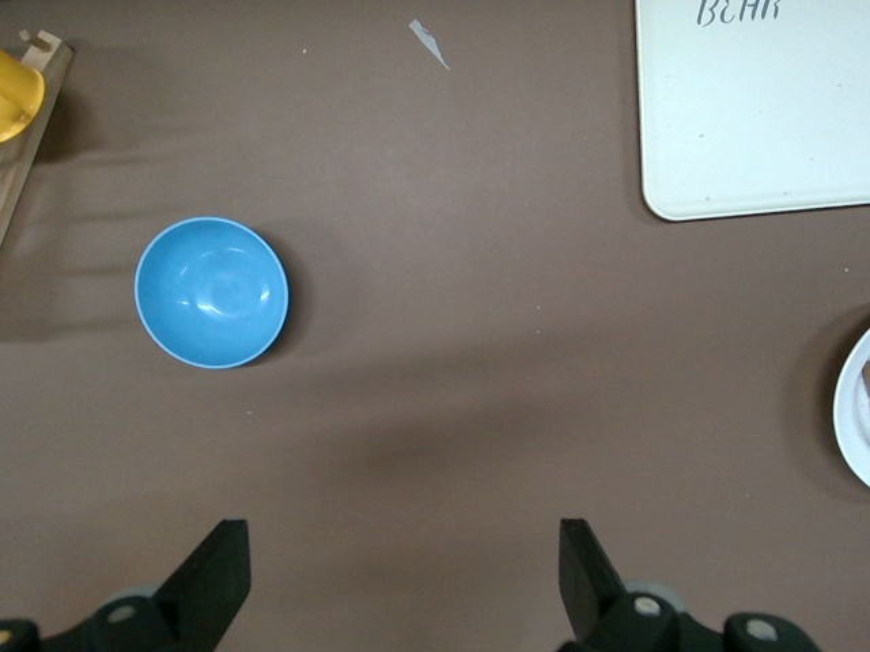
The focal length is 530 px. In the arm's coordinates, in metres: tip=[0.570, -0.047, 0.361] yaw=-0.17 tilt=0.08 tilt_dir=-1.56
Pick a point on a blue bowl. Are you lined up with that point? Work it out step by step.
Blue bowl: pixel (212, 292)
Spot straight below the gripper: (423, 332)
Offset right in the image ~ -0.200 m
Offset up in the image ~ 0.046 m
Image right, in the arm's axes = (cos(yaw), sin(yaw)) = (cos(-0.17), sin(-0.17)) = (0.986, -0.169)
Image up, in the arm's axes = (-sin(yaw), cos(yaw)) = (0.169, 0.986)
Move = offset right * image right + offset up * image up = -0.200 * (0.986, -0.169) + 0.046 * (0.169, 0.986) = (-0.189, 0.079) m
Goal = tip + move = (0.570, -0.047) + (-0.189, 0.079) = (0.381, 0.032) m
Length of the move = sqrt((-0.189)**2 + 0.079**2) = 0.205 m
Lined up (within 0.02 m)? 0.205 >= 0.02, so no
